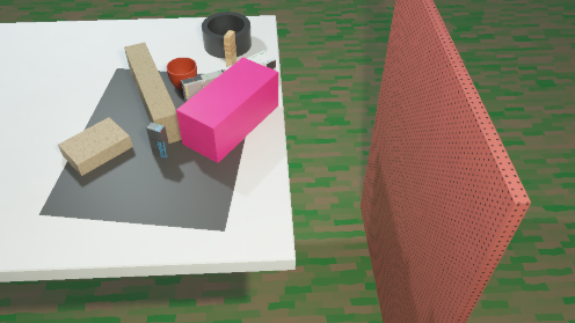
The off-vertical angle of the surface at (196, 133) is 0°.
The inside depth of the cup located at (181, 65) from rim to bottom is 4.0 centimeters.
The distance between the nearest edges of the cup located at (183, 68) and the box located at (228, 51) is 6.6 centimeters.
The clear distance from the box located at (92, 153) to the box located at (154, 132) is 4.1 centimeters.
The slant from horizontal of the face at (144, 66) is 0°.
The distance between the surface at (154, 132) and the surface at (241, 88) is 16.2 centimeters.
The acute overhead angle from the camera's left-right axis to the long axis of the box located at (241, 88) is 56°.
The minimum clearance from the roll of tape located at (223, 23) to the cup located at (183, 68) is 7.5 centimeters.
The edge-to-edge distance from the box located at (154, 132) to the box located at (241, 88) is 2.6 centimeters.
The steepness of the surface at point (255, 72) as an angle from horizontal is 0°.
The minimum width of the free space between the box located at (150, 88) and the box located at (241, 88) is 0.7 centimeters.
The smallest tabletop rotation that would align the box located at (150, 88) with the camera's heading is 25°.
